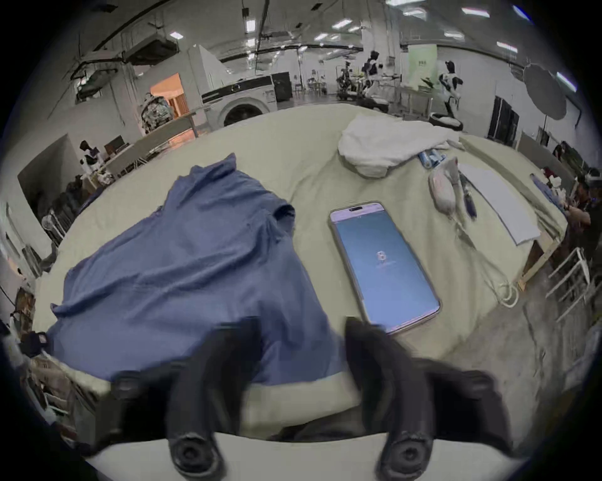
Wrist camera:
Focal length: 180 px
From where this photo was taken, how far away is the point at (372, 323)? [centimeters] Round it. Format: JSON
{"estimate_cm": 13}
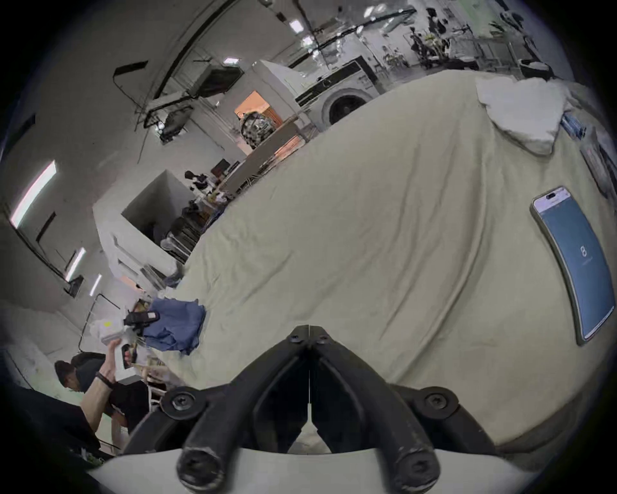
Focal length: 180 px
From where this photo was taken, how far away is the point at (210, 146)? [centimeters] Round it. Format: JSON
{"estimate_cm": 515}
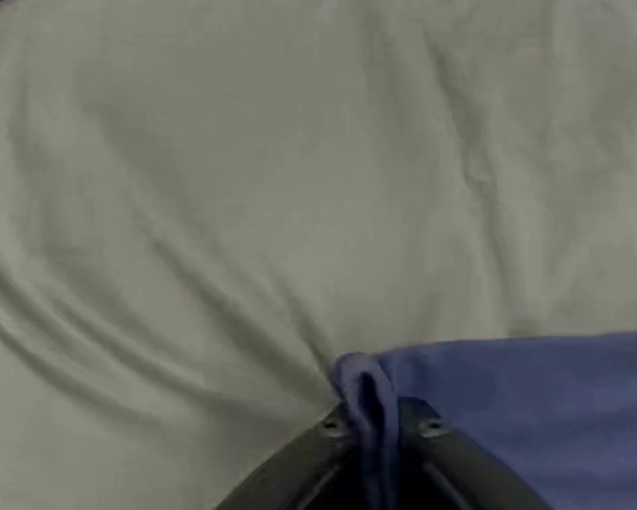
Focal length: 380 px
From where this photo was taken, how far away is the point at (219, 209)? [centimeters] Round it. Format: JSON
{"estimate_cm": 14}
